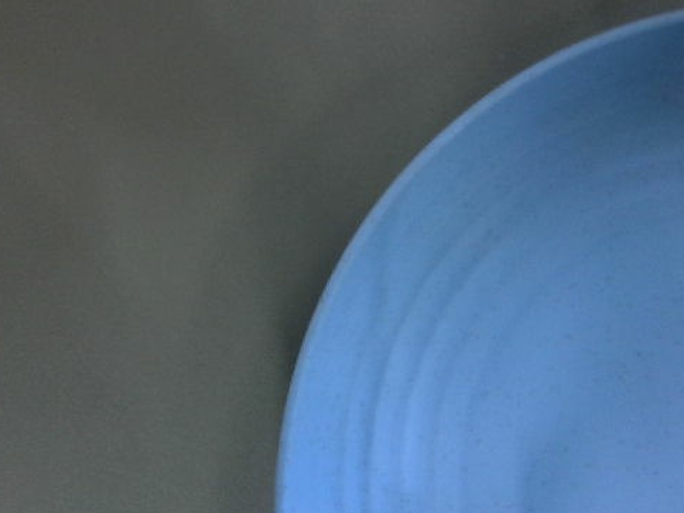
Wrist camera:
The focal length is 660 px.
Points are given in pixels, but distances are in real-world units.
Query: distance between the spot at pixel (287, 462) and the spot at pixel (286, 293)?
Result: 4.3 cm
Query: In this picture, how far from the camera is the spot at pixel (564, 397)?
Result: 17.1 cm
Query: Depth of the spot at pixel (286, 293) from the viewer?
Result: 17.4 cm
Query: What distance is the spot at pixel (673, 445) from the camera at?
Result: 17.1 cm
